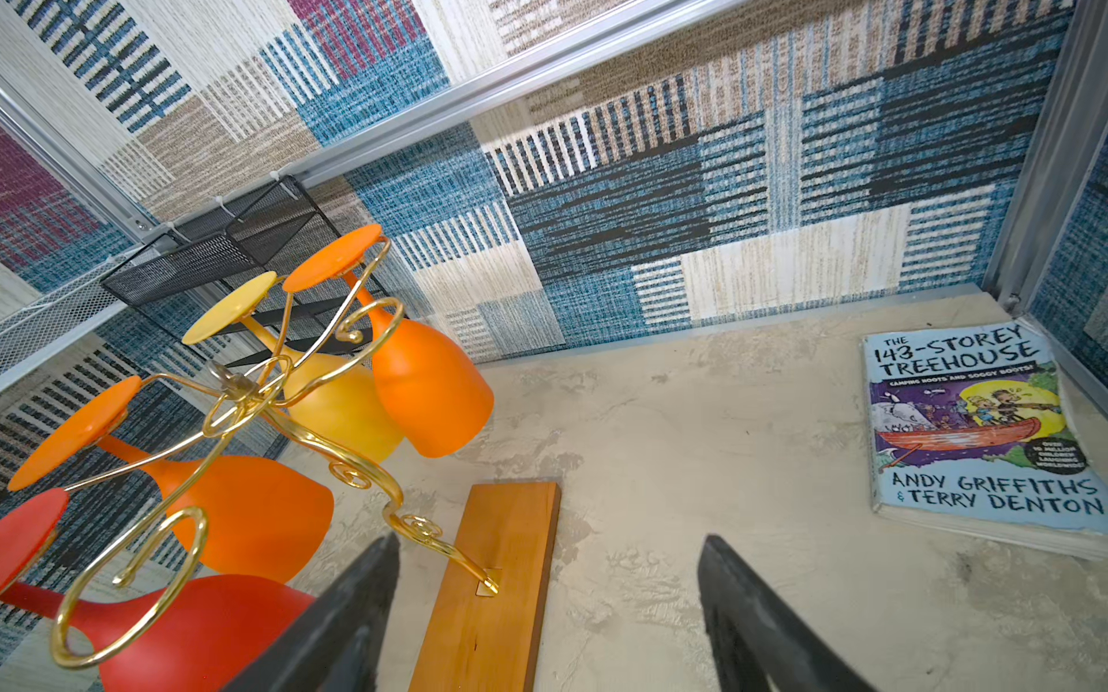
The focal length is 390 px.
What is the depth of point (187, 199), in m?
0.64
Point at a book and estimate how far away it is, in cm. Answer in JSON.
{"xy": [983, 469], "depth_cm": 31.5}
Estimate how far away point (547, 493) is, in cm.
46.1
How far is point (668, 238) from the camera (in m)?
0.53
